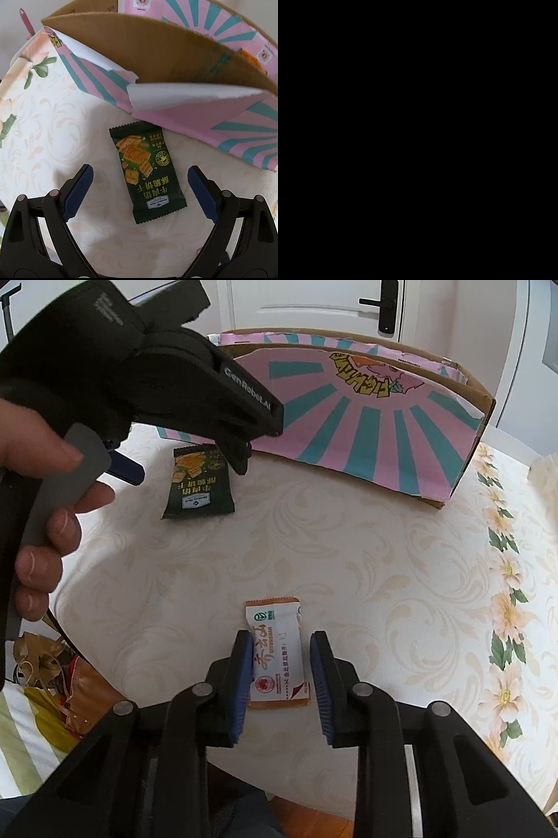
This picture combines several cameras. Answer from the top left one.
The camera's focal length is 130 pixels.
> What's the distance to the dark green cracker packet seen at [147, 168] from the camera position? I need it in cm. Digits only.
11.8
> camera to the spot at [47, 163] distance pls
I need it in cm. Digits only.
12.3
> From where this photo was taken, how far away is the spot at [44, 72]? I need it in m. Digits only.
0.155
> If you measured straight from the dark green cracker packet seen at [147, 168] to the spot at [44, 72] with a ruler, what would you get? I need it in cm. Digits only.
21.3
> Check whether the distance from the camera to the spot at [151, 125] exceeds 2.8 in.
Yes.
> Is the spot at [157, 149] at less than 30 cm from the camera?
Yes.
